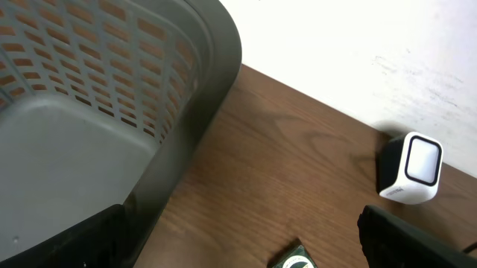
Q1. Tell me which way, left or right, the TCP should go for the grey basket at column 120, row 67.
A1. Left

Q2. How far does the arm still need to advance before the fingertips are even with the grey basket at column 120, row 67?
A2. 7.7 inches

